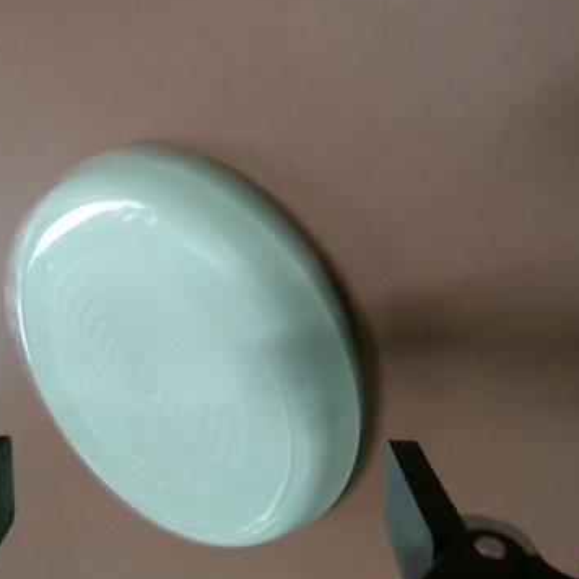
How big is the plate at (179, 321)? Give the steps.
Real span ≈ 17.1 cm
Opposite edges: (88, 162), (291, 528)
Span in pixels = sqrt((291 - 88)^2 + (528 - 162)^2) = 419 px
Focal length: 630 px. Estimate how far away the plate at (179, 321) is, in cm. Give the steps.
Depth = focal length * real span / span in pixels = 630 * 17.1 / 419 = 25.7 cm
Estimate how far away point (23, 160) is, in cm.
29.8
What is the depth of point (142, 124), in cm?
25.4
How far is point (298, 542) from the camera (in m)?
0.283
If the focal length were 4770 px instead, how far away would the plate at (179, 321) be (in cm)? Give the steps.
Depth = focal length * real span / span in pixels = 4770 * 17.1 / 419 = 194.7 cm
